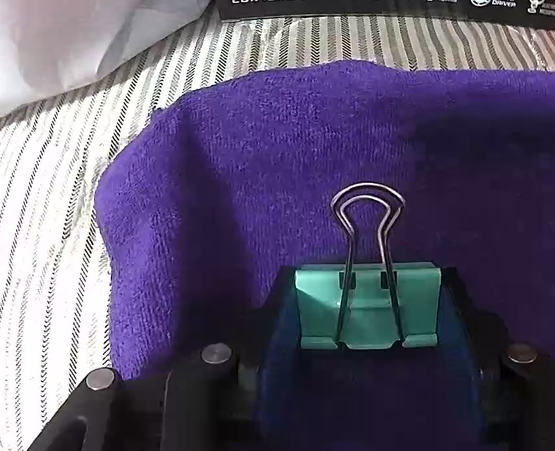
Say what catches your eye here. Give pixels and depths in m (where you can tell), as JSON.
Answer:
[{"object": "teal binder clip", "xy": [368, 310], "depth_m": 0.112}, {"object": "purple towel", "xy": [504, 181], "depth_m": 0.134}, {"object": "striped bed cover", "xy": [5, 232]}]

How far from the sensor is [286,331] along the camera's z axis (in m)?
0.099

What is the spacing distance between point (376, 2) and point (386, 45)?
0.026 metres

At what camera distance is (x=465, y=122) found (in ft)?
0.416

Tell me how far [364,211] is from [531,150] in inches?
2.89

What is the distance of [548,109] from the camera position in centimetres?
12.1

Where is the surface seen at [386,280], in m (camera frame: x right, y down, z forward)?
(0.030, 0.016, 0.109)

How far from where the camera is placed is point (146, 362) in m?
0.098

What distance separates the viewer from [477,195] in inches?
5.29

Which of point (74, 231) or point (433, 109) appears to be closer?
point (433, 109)

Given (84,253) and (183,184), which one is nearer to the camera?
(183,184)

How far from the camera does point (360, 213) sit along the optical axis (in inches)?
5.37

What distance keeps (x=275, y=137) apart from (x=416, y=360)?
0.086 metres

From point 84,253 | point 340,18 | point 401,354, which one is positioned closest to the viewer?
point 401,354

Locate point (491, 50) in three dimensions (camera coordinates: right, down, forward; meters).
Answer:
(0.110, -0.092, 0.173)

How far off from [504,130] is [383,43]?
0.282 feet

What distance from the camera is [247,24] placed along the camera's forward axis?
0.650 feet

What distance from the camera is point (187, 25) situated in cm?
20.4
